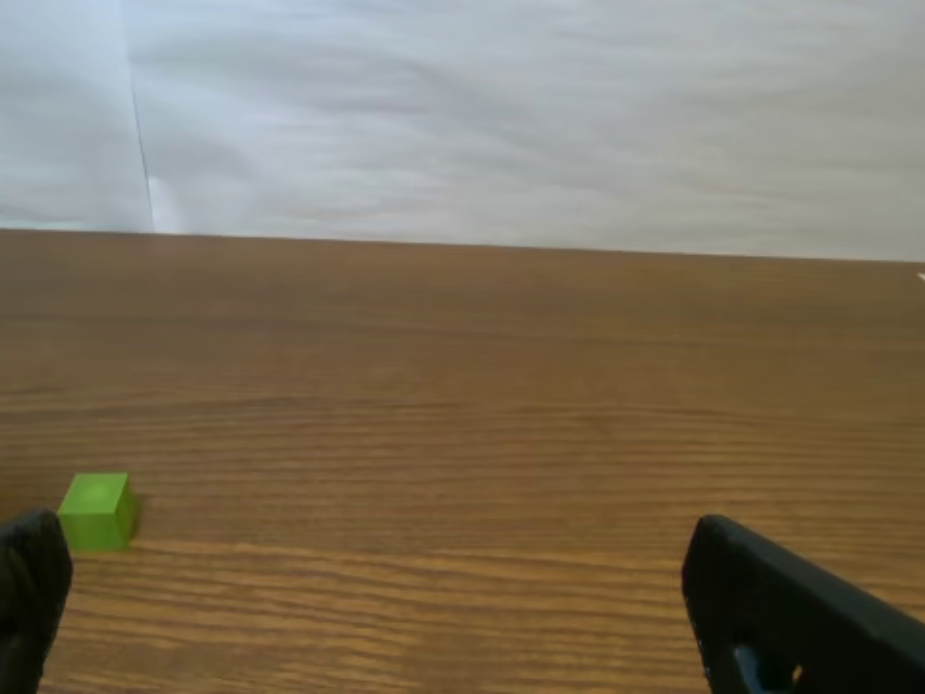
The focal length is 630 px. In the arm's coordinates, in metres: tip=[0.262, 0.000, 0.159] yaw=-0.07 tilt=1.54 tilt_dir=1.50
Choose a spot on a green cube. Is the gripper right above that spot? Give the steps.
Green cube: at (99, 511)
Going straight down, the gripper lands: below the picture
Error right in the picture ~ -0.128 m
Error up in the picture ~ 0.144 m
Picture right, in the arm's axes = (cos(yaw), sin(yaw)) = (cos(-0.07), sin(-0.07)) = (0.998, -0.070)
Picture up, in the arm's axes = (-sin(yaw), cos(yaw)) = (0.070, 0.998)
Move = error right * picture right + error up * picture up = -0.128 * (0.998, -0.070) + 0.144 * (0.070, 0.998) = (-0.118, 0.153) m
Goal = tip + move = (0.262, 0.000) + (-0.118, 0.153) = (0.144, 0.153) m
Length of the move = sqrt((-0.118)**2 + 0.153**2) = 0.193 m
Lined up (within 0.02 m)? 0.193 >= 0.02, so no
